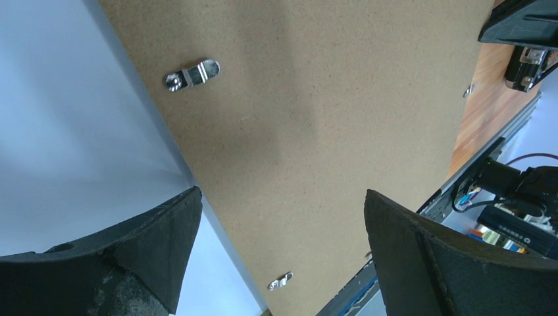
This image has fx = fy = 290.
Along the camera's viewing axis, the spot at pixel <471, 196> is 61.8 cm out.
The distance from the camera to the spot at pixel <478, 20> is 26.6 cm.
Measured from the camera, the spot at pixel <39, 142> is 10.9 cm away.
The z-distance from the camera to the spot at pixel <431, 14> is 21.7 cm.
